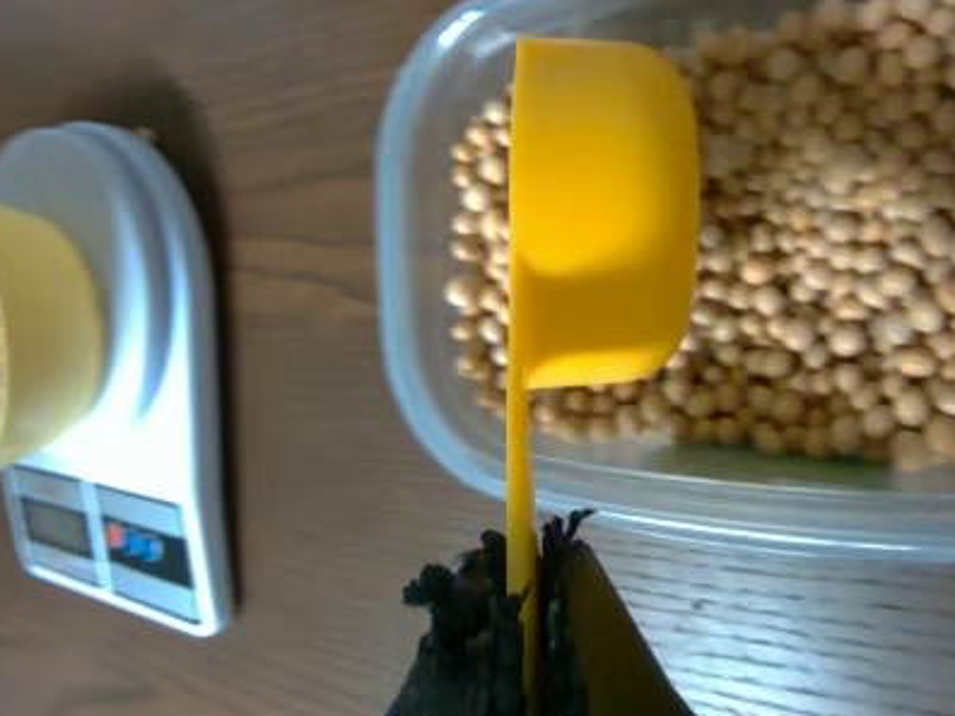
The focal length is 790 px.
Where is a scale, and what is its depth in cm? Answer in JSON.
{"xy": [112, 495], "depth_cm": 34.9}
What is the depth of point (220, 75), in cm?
32.4
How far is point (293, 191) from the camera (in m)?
0.307
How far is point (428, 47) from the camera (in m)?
0.179
